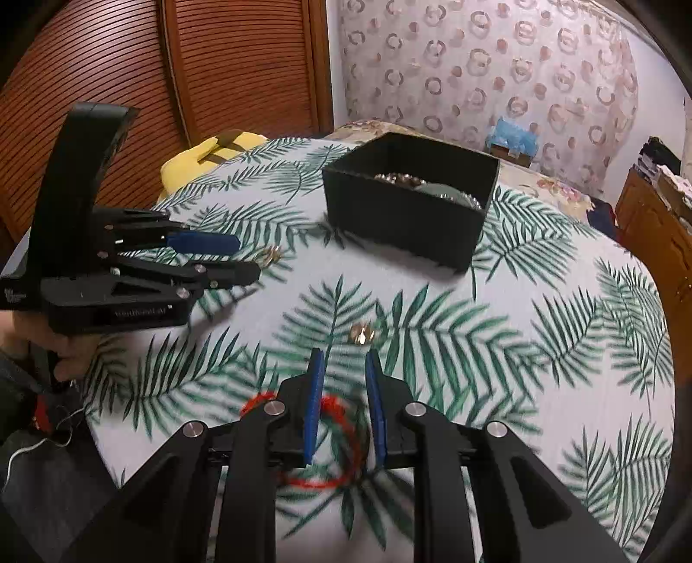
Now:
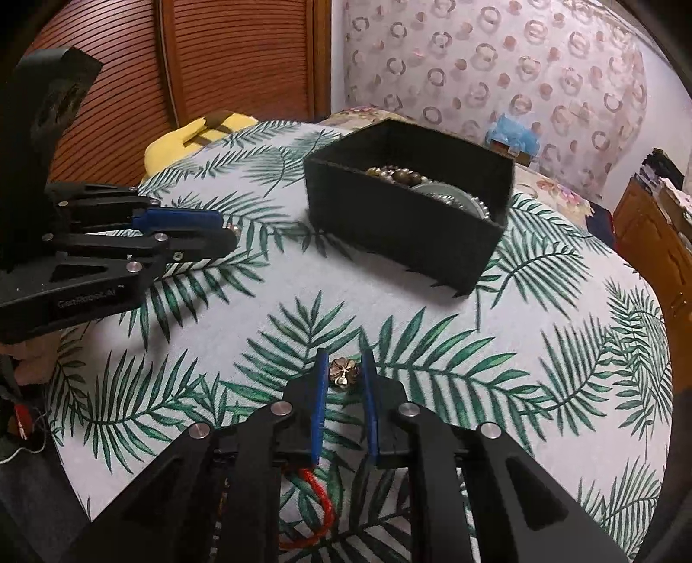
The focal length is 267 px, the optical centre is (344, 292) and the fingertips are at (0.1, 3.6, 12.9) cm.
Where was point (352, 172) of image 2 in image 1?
[362, 178]
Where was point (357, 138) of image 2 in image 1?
[362, 152]
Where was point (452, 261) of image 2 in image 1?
[448, 245]
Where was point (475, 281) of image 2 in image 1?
[468, 261]
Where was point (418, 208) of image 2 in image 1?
[418, 205]
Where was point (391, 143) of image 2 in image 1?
[393, 154]
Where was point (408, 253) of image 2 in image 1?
[413, 242]
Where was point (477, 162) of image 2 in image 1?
[469, 164]
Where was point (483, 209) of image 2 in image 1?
[474, 203]
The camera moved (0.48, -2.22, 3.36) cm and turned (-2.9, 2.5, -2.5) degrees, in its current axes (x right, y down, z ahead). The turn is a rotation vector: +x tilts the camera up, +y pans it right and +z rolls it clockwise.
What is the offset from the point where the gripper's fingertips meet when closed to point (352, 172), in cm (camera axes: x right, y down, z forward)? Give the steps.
Match in image 1: (362, 178)
Lens distortion: too large to triangulate
Estimated depth ≈ 14.2 cm
Right of the camera ≈ 0.4 cm
Down from the camera ≈ -6.9 cm
From the fingertips = (right, down, depth) - fingertips = (0.4, -6.9, 14.2) - (0.1, 3.6, 12.9) = (0.3, -10.5, 1.3) cm
Between the fingers? no
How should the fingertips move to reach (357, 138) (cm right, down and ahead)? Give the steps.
Match in image 1: (362, 152)
Lens distortion: too large to triangulate
Estimated depth ≈ 19.2 cm
Right of the camera ≈ 1.0 cm
Down from the camera ≈ -12.6 cm
From the fingertips = (right, down, depth) - fingertips = (1.0, -12.6, 19.2) - (0.1, 3.6, 12.9) = (0.9, -16.2, 6.3) cm
Between the fingers? no
